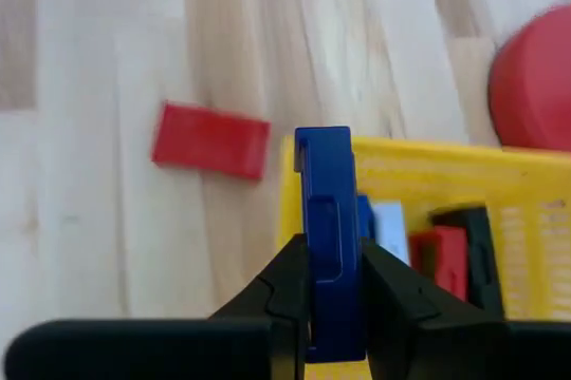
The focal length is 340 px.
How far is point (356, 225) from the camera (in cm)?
9.2
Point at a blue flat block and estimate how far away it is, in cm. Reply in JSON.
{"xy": [324, 179], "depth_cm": 9.3}
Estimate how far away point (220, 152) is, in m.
0.19
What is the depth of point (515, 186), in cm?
19.1
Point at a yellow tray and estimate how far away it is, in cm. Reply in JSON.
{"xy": [553, 174], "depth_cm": 17.6}
